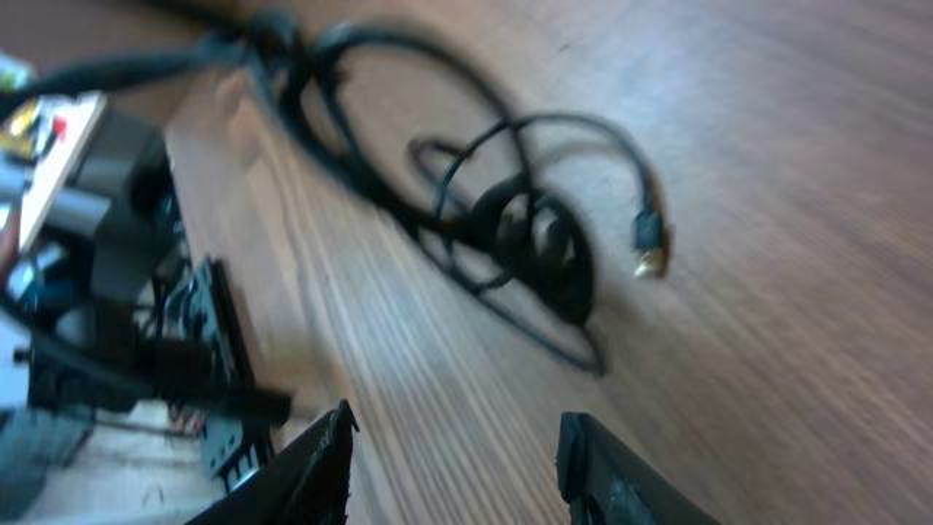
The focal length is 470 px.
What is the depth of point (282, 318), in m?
0.46
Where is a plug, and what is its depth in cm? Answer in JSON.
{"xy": [652, 235], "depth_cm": 25.8}
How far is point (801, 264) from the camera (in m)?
0.21
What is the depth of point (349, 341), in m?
0.39
